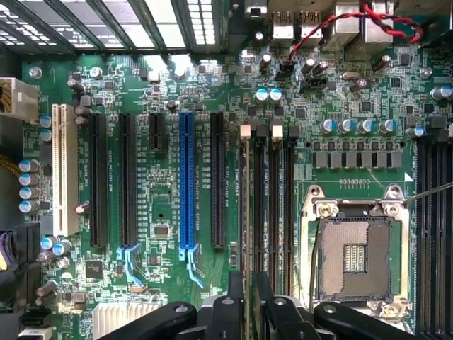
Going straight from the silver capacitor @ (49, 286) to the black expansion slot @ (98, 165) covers 90 mm.
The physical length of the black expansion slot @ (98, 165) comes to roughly 88 mm.
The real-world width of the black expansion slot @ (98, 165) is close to 12 mm.
